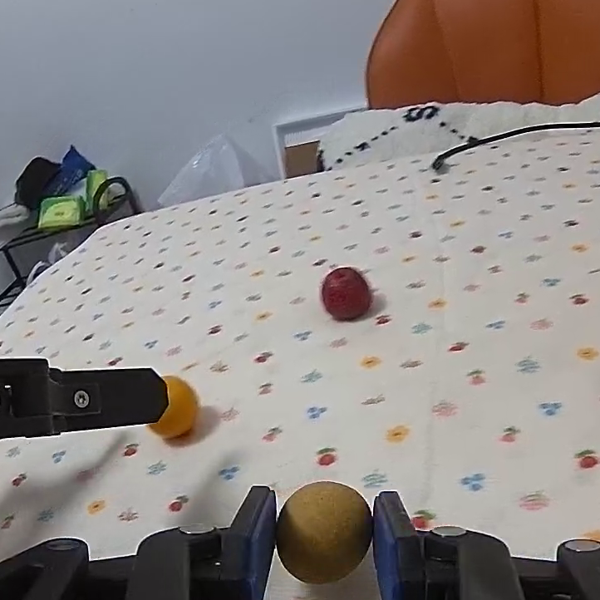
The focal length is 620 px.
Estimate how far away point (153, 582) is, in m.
0.077
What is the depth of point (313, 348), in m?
0.280
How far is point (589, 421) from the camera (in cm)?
19.7
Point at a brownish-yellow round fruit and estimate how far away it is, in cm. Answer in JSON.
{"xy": [322, 534], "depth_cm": 12.2}
